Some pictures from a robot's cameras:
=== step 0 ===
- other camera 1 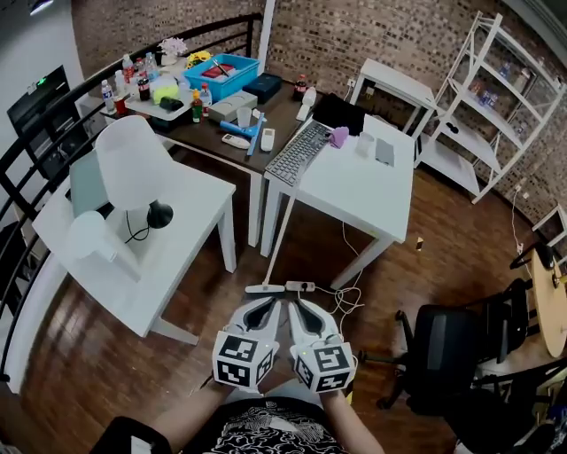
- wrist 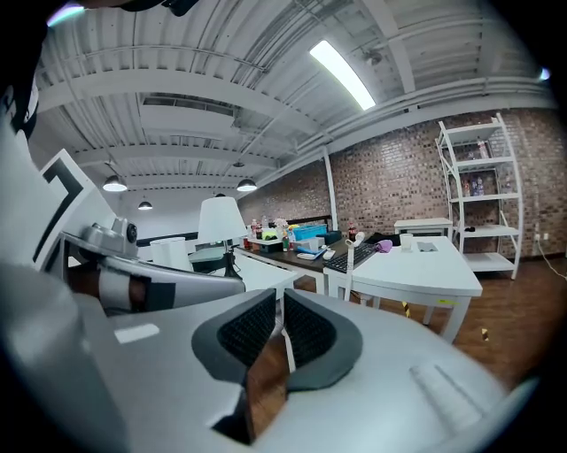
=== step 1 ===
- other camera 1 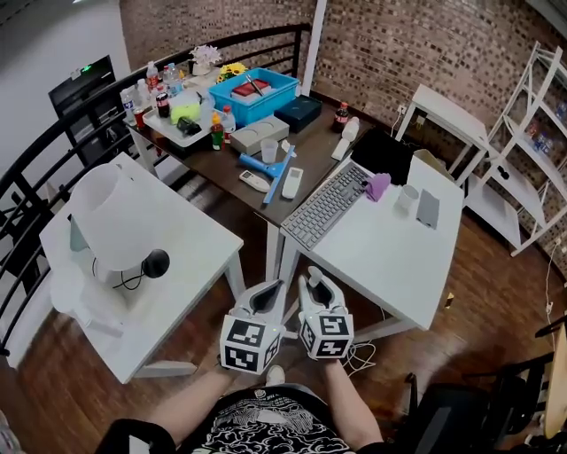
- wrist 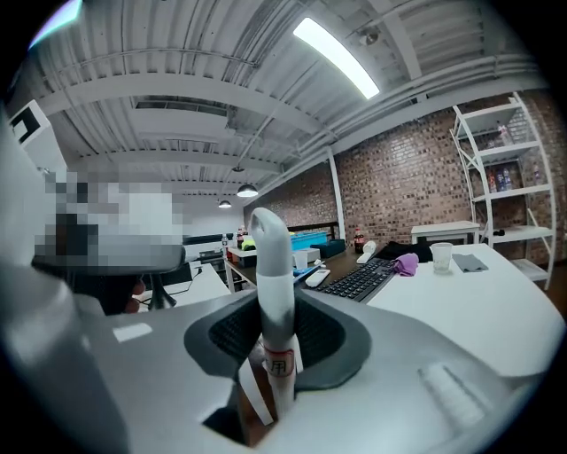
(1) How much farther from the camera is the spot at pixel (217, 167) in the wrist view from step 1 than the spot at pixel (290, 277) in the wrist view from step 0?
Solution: 2.96 metres
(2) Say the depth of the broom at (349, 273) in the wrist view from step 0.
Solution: 0.47 metres
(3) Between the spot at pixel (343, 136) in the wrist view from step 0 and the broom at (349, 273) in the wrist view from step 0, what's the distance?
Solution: 3.05 metres
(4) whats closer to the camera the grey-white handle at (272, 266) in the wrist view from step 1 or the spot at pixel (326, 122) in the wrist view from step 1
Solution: The grey-white handle at (272, 266) in the wrist view from step 1
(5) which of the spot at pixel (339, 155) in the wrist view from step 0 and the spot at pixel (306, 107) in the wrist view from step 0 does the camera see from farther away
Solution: The spot at pixel (339, 155) in the wrist view from step 0
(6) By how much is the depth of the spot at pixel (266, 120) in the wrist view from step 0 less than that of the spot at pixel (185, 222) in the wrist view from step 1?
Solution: 1.76 metres
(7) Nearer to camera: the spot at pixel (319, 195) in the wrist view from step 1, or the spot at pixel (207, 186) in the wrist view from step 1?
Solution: The spot at pixel (319, 195) in the wrist view from step 1
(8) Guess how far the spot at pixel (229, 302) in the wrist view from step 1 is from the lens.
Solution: 0.08 metres
